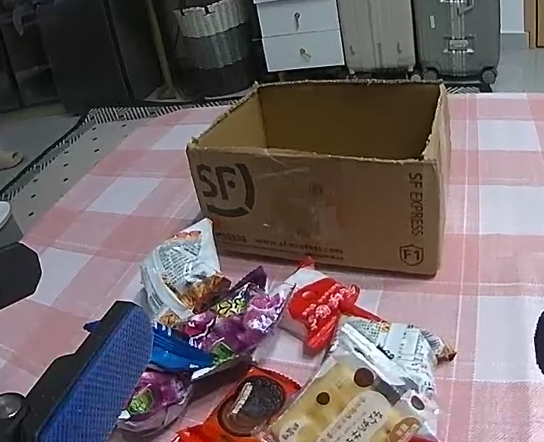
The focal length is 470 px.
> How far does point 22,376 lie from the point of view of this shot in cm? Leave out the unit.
37.9
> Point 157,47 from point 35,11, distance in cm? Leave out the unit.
87.5
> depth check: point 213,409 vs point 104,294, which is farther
point 104,294
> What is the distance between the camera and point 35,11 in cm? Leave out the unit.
242.2
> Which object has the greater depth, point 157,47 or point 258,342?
point 157,47
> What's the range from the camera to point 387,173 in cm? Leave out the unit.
33.6
